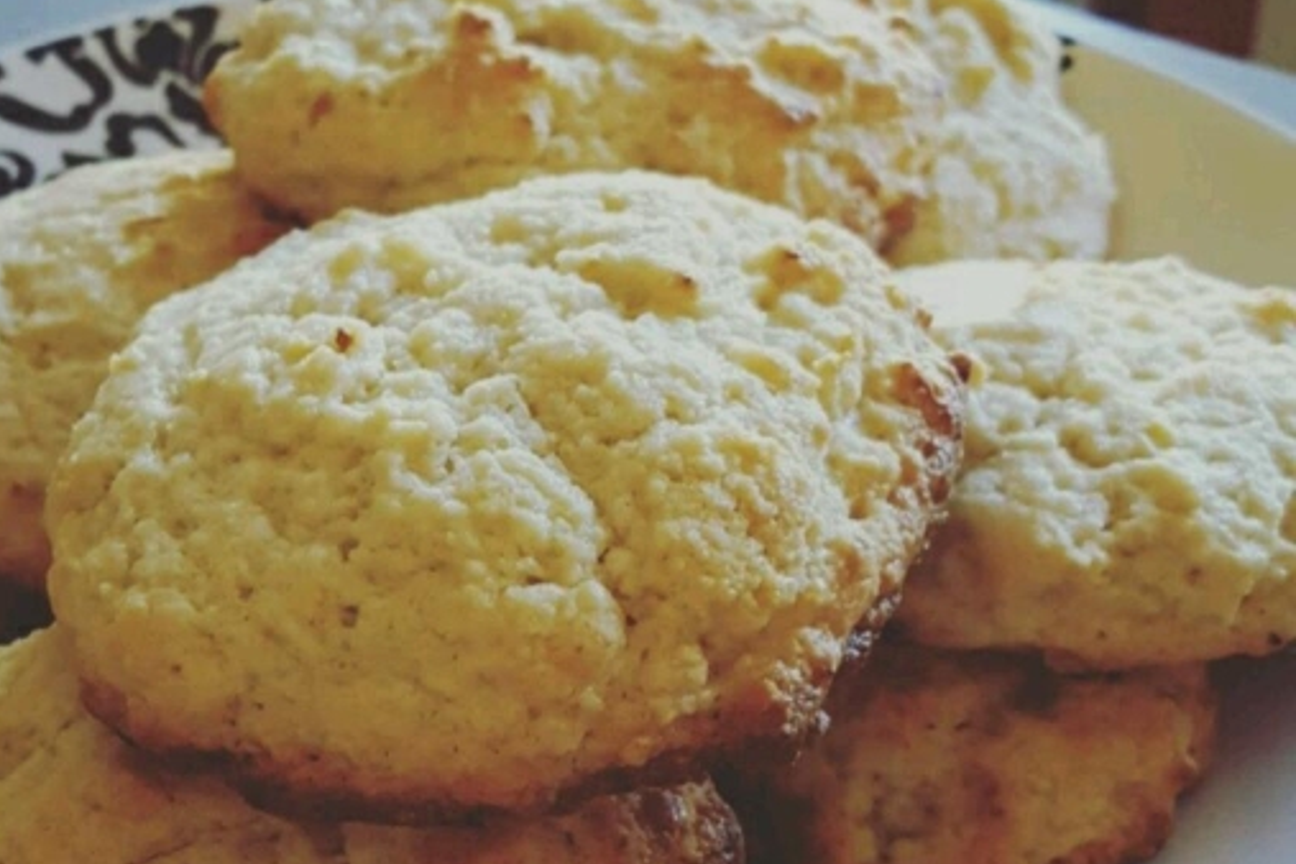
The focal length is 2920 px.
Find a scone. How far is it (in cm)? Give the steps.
Pixel: (502, 497)
Edges: (57, 596), (962, 389)
Span in the image = √((962 - 57)² + (596 - 389)²) = 928 px
Physical span ≈ 7.3 cm
Distance from the camera = focal length × physical span / span in the image = 2920 × 7.3 / 928 = 23.0 cm
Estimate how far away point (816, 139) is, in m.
0.286
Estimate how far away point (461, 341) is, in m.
0.239
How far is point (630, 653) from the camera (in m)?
0.222
